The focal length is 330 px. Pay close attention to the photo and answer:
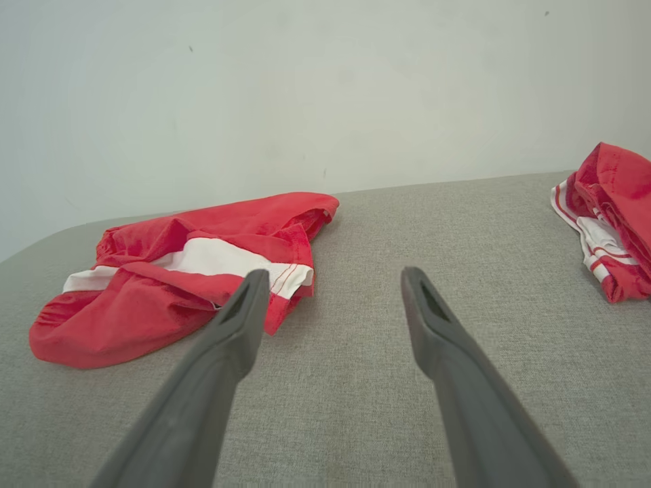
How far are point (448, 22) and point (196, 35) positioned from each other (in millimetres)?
407

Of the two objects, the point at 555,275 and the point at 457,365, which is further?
the point at 555,275

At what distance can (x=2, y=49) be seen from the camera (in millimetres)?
644

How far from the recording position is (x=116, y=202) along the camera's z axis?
754mm

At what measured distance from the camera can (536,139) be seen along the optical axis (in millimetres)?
554

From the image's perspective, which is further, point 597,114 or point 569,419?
point 597,114

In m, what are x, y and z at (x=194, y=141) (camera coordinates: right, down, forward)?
(-0.251, -0.195, 0.663)

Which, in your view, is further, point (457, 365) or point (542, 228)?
point (542, 228)

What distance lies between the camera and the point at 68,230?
61.5 centimetres

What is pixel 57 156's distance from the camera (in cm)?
72.6

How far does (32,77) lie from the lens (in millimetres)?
660

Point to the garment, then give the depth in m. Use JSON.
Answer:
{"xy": [184, 272], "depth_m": 0.253}

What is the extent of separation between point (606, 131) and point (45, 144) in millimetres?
1071

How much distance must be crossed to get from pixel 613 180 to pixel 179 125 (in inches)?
26.38

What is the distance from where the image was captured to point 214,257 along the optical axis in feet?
0.829

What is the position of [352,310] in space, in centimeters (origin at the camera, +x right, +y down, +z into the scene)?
(2.2, 5.2, 25.5)

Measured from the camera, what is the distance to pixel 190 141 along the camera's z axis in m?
0.664

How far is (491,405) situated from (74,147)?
0.880m
